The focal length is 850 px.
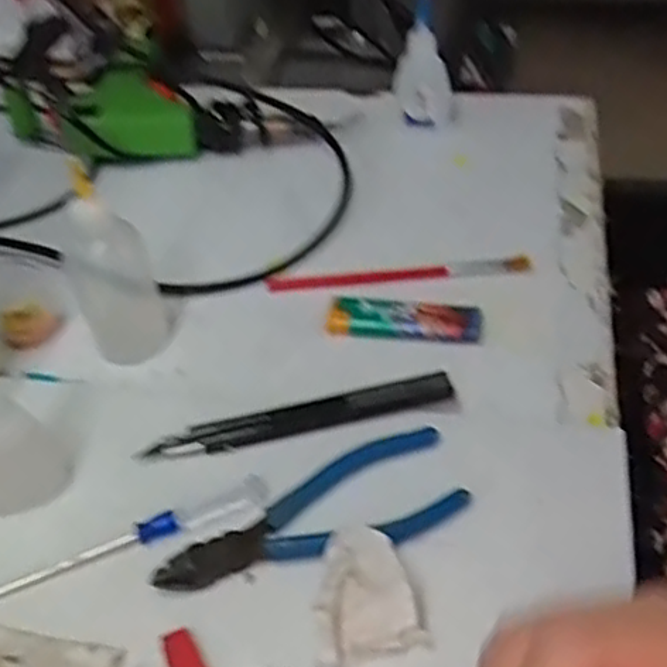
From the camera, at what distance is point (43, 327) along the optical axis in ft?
1.487

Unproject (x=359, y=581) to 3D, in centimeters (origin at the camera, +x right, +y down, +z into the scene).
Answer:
(1.0, 9.4, 31.8)

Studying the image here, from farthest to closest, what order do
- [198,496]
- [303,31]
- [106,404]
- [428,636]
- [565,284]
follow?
[303,31] → [565,284] → [106,404] → [198,496] → [428,636]

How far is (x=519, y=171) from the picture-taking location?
0.536m

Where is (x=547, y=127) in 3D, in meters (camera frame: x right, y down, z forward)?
(0.141, -0.135, 0.564)

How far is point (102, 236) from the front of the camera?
39.8 centimetres

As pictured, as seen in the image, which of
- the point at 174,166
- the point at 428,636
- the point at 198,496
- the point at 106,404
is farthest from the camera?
the point at 174,166

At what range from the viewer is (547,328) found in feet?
1.429

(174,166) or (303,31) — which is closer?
(174,166)

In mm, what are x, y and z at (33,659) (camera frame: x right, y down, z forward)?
(-111, 120, 311)

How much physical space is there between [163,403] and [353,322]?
0.104 meters

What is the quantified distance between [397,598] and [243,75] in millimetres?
518

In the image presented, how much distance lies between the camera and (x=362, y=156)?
553mm

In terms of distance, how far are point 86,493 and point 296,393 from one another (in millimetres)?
108

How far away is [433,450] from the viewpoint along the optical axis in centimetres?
37.0

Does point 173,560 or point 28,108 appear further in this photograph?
point 28,108

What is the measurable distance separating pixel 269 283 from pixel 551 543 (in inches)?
8.40

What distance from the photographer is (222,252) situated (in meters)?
0.514

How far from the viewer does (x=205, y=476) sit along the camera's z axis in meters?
0.366

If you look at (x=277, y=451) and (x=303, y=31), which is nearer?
(x=277, y=451)

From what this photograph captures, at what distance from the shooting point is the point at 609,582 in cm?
31.8

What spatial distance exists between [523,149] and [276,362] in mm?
235

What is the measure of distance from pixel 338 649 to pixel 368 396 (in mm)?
126
